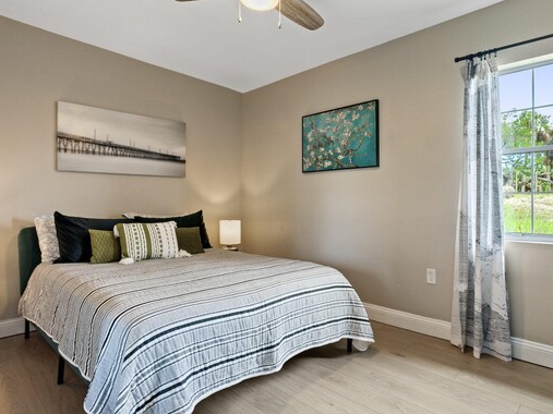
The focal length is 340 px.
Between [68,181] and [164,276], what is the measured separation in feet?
5.51

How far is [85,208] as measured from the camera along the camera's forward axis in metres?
3.31

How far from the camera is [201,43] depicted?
3.19m

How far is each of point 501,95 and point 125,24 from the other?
3.00m

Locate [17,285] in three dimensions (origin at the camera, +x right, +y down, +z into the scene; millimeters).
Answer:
(-2131, 660, 2984)

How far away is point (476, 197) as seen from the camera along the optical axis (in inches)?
91.9

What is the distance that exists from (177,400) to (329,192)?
7.84 ft

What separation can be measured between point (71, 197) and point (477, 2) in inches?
145

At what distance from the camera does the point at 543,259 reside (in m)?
2.14

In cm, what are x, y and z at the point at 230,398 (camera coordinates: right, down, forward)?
(-25, 106, 188)

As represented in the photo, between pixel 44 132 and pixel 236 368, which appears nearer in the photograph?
pixel 236 368

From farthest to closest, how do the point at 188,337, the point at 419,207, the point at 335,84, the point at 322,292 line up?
the point at 335,84, the point at 419,207, the point at 322,292, the point at 188,337

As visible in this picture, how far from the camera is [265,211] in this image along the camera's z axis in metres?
4.18

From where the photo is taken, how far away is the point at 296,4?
81.2 inches

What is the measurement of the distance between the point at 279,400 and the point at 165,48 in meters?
3.13

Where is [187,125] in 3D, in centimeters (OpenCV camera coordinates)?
(-100, -92, 397)

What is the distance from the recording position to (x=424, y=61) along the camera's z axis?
8.99 ft

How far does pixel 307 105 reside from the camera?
3701 mm

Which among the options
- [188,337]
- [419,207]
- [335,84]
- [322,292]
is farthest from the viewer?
[335,84]

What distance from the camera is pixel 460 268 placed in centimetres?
242

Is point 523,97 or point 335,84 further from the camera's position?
point 335,84

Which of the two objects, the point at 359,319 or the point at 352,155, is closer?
the point at 359,319

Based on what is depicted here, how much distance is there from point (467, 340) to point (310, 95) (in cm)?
274
